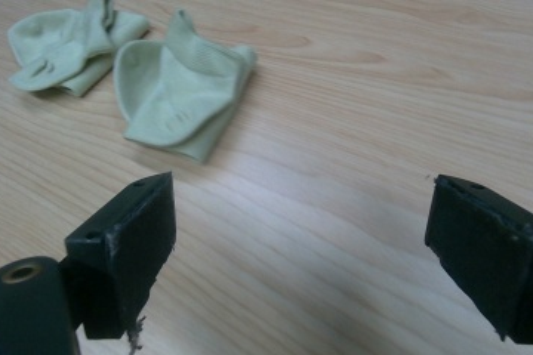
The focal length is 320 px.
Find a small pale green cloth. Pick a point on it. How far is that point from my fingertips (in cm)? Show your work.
Where the fingertips would meet: at (294, 196), depth ≈ 11.2 cm
Small pale green cloth: at (181, 76), depth ≈ 18.9 cm
Ahead = object depth - fingertip depth = 18.9 - 11.2 = 7.7 cm
Right of the fingertips ≈ -6.0 cm
Down from the fingertips ≈ -6.6 cm
Distance = √(ahead² + right² + down²) = √(7.7² + (-6.0)² + (-6.6)²) = 11.8 cm
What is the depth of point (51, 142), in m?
0.19
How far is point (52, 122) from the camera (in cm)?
20.4
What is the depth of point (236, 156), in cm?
17.4
